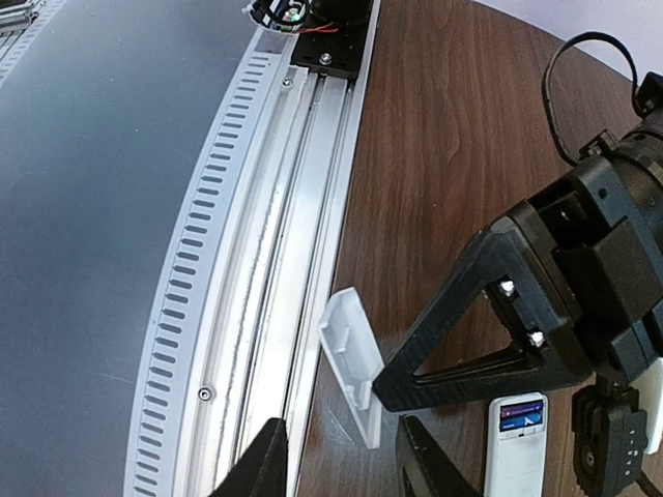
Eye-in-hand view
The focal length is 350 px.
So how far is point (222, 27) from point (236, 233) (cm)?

24.7 cm

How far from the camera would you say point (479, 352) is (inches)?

10.1 in

